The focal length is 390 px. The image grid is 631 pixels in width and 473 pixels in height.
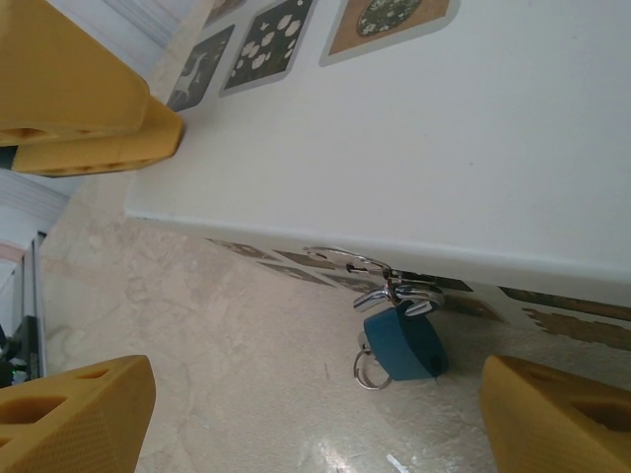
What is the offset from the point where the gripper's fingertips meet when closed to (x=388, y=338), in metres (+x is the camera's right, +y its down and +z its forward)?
(0.023, -0.002, 0.026)

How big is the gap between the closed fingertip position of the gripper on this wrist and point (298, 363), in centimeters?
8.9

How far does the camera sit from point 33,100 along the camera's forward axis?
3.65 inches

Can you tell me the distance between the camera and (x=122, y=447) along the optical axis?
0.269ft

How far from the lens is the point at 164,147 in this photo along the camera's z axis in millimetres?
145

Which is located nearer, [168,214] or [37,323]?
[168,214]

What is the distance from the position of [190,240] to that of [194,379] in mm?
105

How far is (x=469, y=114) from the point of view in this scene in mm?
66

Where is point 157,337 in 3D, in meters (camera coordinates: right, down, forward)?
(-0.107, 0.071, 0.264)

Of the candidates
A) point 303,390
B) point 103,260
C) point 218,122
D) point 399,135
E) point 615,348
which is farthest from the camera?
point 103,260

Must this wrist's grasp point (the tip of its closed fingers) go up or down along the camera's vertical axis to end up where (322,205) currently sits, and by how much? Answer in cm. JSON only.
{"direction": "up", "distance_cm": 4.0}

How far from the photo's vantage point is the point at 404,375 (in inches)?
5.04

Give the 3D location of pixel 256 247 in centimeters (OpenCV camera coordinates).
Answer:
(-1.8, 0.4, 12.2)

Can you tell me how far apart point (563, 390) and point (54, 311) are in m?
0.48

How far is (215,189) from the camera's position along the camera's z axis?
0.12 m

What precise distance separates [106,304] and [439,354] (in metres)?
0.31

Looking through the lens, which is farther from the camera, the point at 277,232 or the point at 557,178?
the point at 277,232

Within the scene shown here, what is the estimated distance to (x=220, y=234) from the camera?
0.12 m

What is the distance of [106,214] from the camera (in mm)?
434

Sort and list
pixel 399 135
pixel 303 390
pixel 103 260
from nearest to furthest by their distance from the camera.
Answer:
pixel 399 135
pixel 303 390
pixel 103 260

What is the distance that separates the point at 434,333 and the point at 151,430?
0.625ft

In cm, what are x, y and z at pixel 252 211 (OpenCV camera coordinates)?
(-1.5, -0.6, 9.9)

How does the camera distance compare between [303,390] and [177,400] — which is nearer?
[303,390]

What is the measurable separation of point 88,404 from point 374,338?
81 millimetres

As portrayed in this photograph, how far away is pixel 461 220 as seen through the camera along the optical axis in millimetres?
60

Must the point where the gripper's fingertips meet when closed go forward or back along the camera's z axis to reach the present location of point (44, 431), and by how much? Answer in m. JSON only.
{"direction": "back", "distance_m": 0.032}

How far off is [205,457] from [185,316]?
0.09 meters
